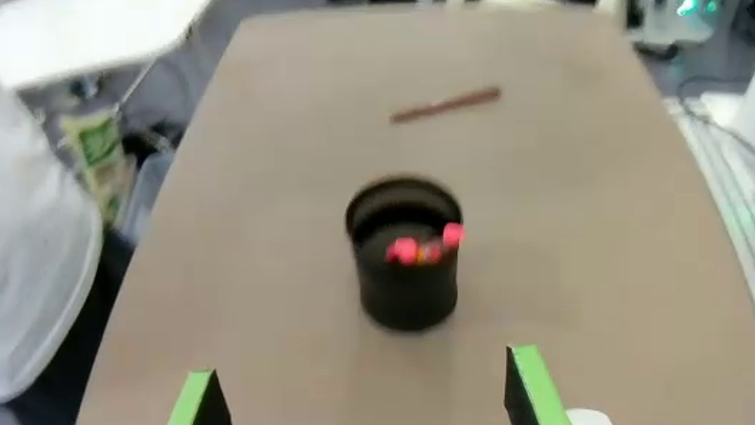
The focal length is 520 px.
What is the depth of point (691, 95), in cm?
194.5
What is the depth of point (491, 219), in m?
0.476
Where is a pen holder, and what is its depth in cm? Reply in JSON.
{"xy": [403, 295], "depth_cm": 36.4}
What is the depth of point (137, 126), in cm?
223.2
